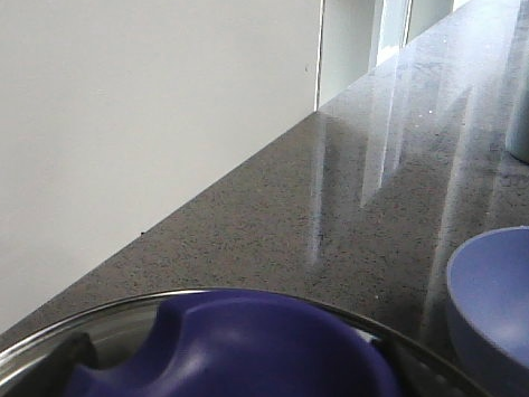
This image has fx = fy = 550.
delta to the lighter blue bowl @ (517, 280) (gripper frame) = 201 millimeters right; 104 millimeters down; 246 millimeters forward
